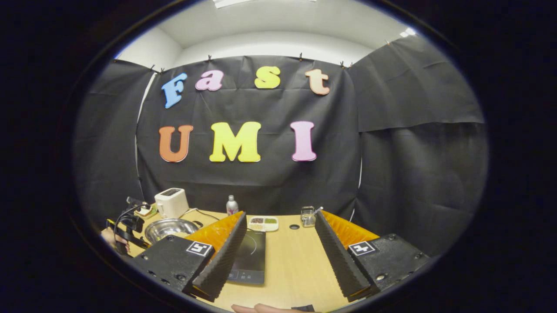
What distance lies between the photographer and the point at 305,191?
0.933 meters

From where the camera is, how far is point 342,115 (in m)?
0.931

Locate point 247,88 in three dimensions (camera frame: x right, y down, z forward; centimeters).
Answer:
(-24.7, -62.9, 92.8)

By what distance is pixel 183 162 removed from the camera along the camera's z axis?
84.9 centimetres

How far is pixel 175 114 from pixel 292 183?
3.568ft

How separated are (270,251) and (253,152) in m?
0.693

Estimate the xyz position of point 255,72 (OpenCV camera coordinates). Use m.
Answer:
(-0.199, -0.823, 0.926)

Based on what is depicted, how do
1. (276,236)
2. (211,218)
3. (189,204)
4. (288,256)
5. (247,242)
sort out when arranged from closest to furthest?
(288,256) → (247,242) → (276,236) → (211,218) → (189,204)

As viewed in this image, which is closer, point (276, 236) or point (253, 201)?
point (276, 236)

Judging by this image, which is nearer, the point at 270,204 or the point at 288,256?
the point at 288,256

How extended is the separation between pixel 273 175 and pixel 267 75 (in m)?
0.907

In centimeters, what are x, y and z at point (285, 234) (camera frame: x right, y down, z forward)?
(2.9, 41.3, 58.4)

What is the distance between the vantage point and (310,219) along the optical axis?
660mm

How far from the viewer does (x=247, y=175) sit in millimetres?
919

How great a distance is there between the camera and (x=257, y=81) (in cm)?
93.1

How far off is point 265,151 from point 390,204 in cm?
89.5

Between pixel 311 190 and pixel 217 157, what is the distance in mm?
709

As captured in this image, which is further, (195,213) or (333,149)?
(333,149)

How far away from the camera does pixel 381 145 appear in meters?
0.701

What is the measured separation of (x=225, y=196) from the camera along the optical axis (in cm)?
89.8

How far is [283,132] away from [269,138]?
10.3cm

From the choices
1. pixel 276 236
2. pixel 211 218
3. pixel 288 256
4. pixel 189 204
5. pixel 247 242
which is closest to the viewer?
pixel 288 256

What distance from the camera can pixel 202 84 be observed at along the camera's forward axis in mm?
839
